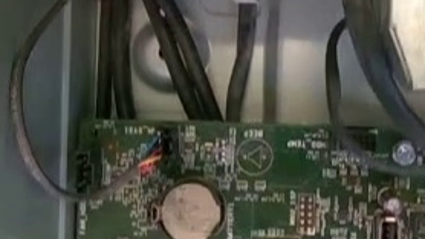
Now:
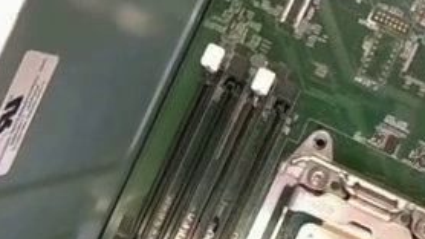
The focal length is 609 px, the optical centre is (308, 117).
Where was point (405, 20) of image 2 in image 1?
[289, 238]
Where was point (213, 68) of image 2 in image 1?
out of view
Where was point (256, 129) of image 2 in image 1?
out of view
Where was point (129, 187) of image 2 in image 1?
out of view
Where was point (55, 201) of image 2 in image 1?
out of view
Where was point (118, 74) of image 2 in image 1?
out of view
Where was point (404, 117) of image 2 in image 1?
out of view
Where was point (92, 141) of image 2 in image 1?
out of view
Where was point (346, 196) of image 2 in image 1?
out of view
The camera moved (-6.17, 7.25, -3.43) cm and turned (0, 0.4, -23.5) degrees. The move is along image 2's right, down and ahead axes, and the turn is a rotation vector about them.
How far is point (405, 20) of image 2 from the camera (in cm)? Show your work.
Same point in image 1: (289, 238)
Lens distortion: small
With the camera's turn undone = (289, 238) rotated by (0, -0.4, 23.5) degrees = (238, 220)
Disparity in y = 220 - 20 = 200 px
Pixels from centre = 220 - 117 = 103 px
Depth = (focal length · move down - pixels from centre · move ahead) / disparity = (609 · 7.25 - 103 · (-3.43)) / 200 = (4415.25 - (-353.29)) / 200 = 4768.54 / 200 = 23.8 cm
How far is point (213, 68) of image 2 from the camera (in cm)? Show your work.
Same point in image 1: out of view, so can't triangulate
Depth ≈ 22.3 cm
